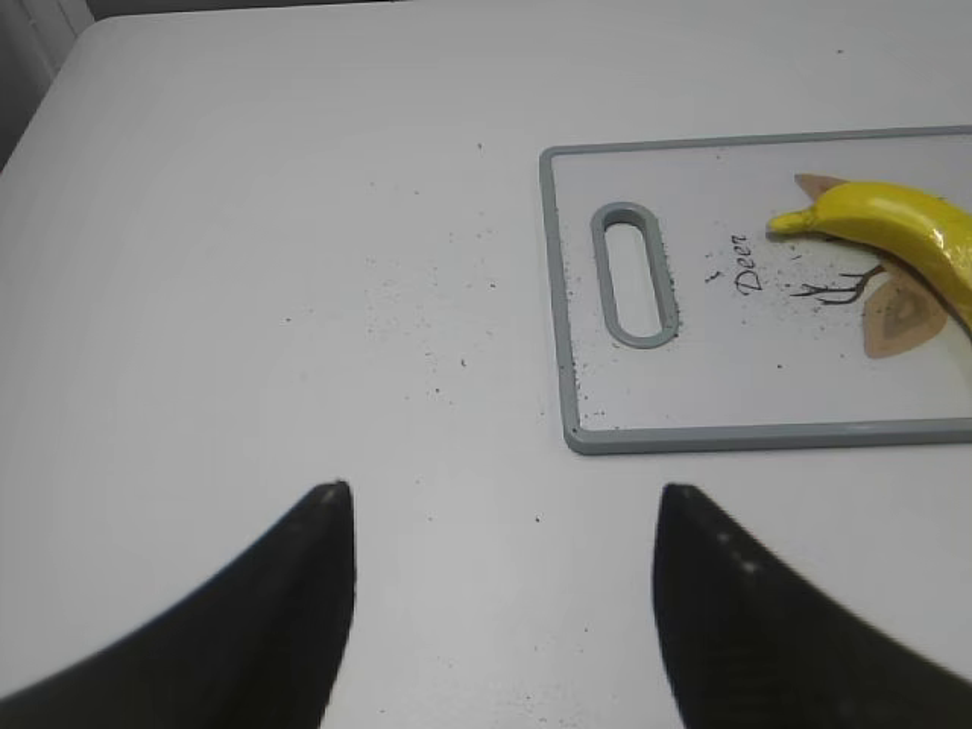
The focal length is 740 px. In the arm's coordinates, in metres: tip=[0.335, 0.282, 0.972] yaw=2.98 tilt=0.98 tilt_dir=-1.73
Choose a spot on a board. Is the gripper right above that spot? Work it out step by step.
Board: at (699, 381)
Spot straight below the gripper: below the picture
Error right in the picture ≈ 0.104 m
Error up in the picture ≈ 0.165 m
Picture right, in the arm's axes = (cos(yaw), sin(yaw)) = (cos(2.98), sin(2.98)) = (-0.987, 0.161)
Picture up, in the arm's axes = (-sin(yaw), cos(yaw)) = (-0.161, -0.987)
Move = error right × picture right + error up × picture up = 0.104 × (-0.987, 0.161) + 0.165 × (-0.161, -0.987) = (-0.129, -0.146) m
Target = tip + move = (0.335, 0.282) + (-0.129, -0.146) = (0.206, 0.136) m
Length of the move = √((-0.129)² + (-0.146)²) = 0.195 m
Lined up (within 0.02 m)? 0.195 ≥ 0.02, so no
